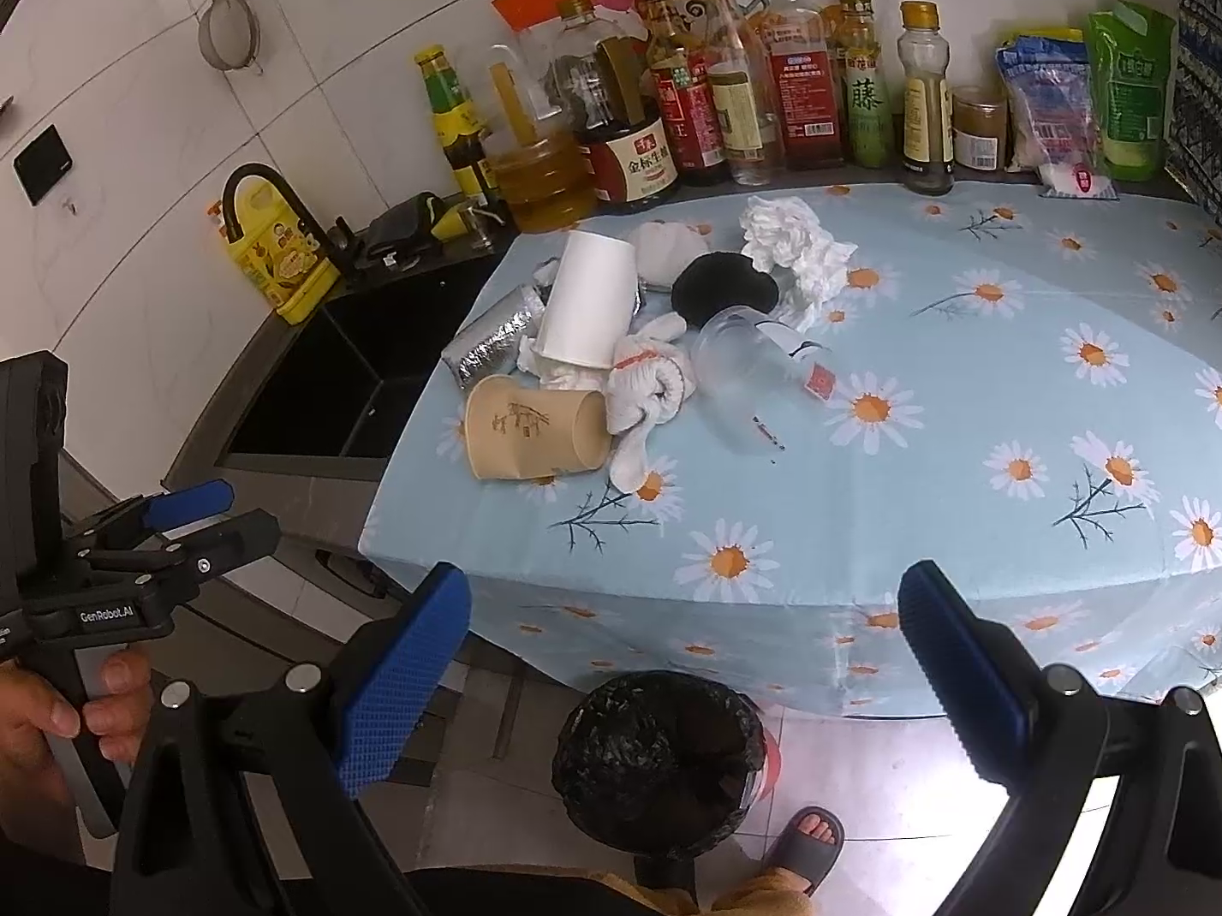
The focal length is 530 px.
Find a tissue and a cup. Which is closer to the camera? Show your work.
Tissue: pixel (782, 229), depth ≈ 39.8 cm
Cup: pixel (592, 303), depth ≈ 35.1 cm
Comparison: 35.1 < 39.8
Closer: cup
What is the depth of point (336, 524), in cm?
38.5
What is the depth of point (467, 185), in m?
0.59
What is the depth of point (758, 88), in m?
0.44
